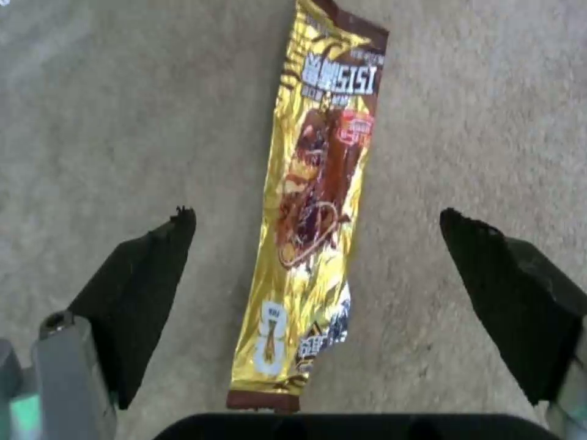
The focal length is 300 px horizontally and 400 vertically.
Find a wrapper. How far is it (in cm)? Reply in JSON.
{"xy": [296, 315], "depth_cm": 18.4}
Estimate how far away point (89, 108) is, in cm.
20.1
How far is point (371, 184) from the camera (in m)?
0.22
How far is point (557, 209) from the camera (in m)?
0.24
